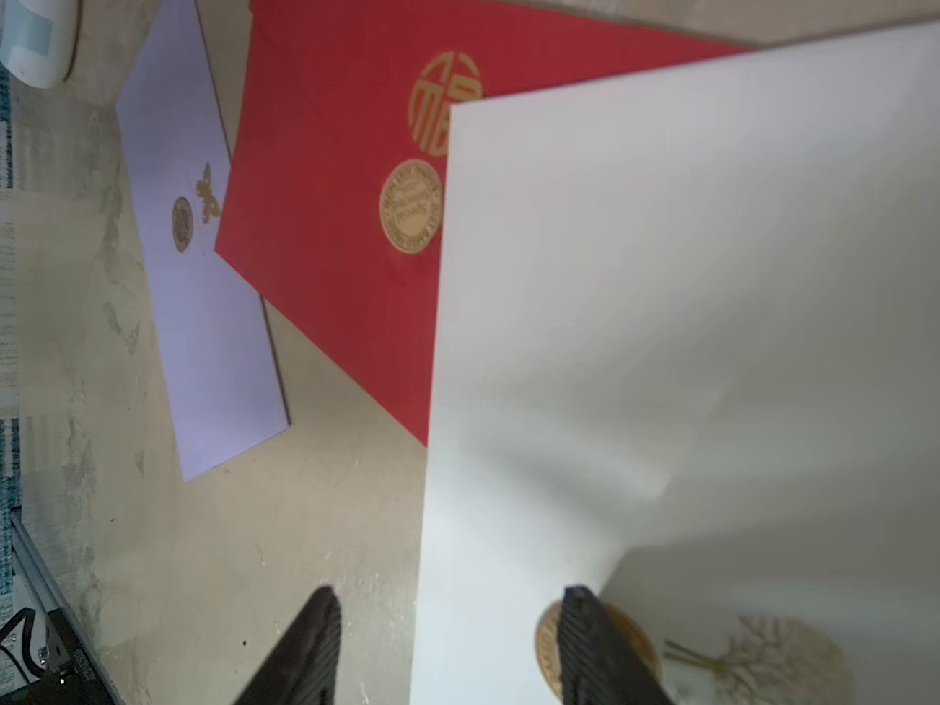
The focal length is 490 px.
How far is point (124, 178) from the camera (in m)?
0.303
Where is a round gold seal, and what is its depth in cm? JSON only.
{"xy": [413, 195], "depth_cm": 14.4}
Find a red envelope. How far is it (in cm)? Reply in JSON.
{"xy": [365, 56], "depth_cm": 15.5}
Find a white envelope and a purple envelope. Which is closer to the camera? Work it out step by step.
White envelope: at (749, 246), depth ≈ 8.9 cm
Purple envelope: at (206, 306), depth ≈ 23.4 cm
Compare the depths: 8.9 < 23.4
Closer to the camera: white envelope
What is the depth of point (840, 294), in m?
0.081
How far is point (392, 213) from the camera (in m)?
0.150
